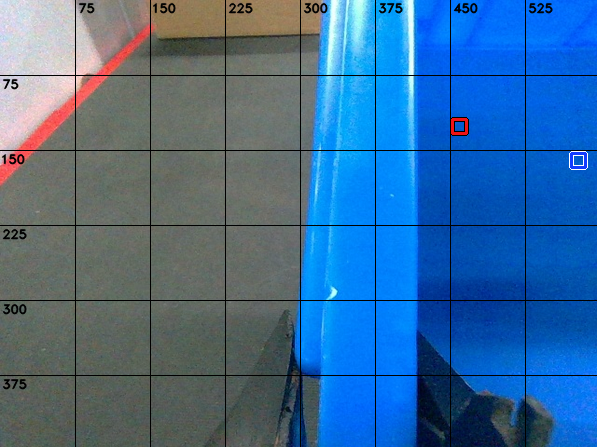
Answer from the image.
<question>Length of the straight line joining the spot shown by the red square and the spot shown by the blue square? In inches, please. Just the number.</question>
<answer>3.2</answer>
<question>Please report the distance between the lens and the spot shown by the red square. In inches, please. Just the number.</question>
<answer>10.1</answer>
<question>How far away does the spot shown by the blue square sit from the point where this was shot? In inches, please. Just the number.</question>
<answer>9.8</answer>
